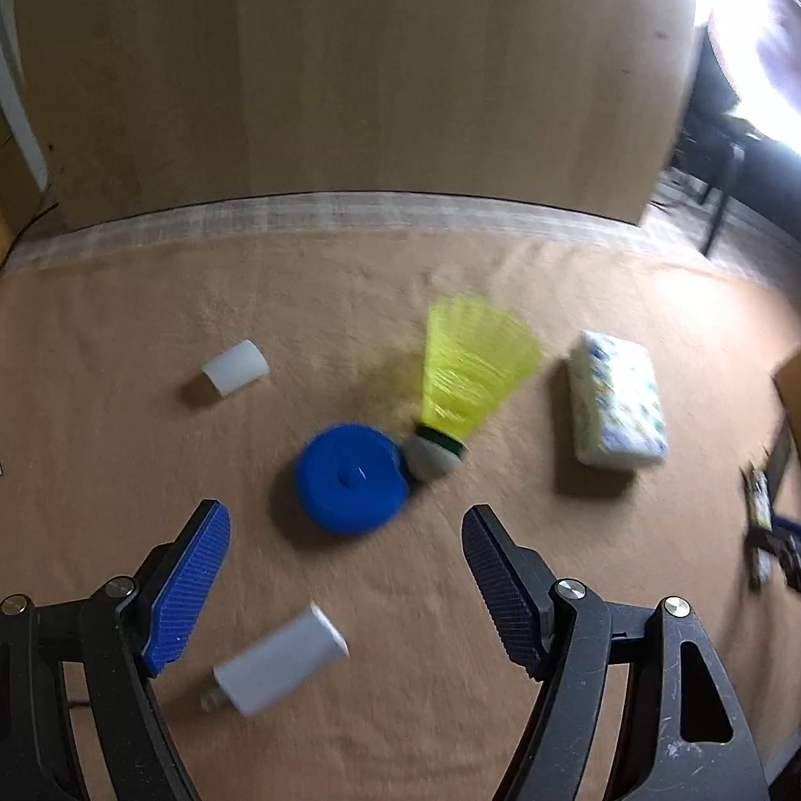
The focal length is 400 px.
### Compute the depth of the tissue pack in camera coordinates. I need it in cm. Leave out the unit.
17.9

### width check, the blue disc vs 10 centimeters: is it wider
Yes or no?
no

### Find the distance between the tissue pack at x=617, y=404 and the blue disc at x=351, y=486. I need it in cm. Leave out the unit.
14.7

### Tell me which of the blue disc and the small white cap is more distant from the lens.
small white cap

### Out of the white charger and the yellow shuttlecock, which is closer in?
white charger

